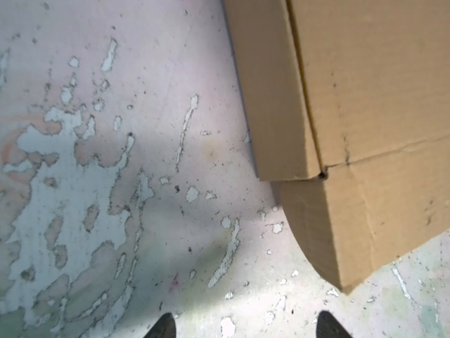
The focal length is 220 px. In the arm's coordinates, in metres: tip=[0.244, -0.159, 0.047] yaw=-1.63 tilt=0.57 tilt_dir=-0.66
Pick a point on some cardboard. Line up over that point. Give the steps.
Cardboard: at (374, 66)
Spot straight below the gripper: (219, 286)
Error right in the picture ≈ 0.052 m
Error up in the picture ≈ 0.101 m
Picture right, in the arm's axes = (cos(yaw), sin(yaw)) = (cos(-1.63), sin(-1.63)) = (-0.059, -0.998)
Picture up, in the arm's axes = (-sin(yaw), cos(yaw)) = (0.998, -0.059)
Move = error right × picture right + error up × picture up = 0.052 × (-0.059, -0.998) + 0.101 × (0.998, -0.059) = (0.098, -0.058) m
New position = tip + move = (0.244, -0.159) + (0.098, -0.058) = (0.342, -0.217) m
Distance to move = √(0.098² + (-0.058)²) = 0.114 m
Lined up to begin with (within 0.02 m)? 0.114 ≥ 0.02, so no
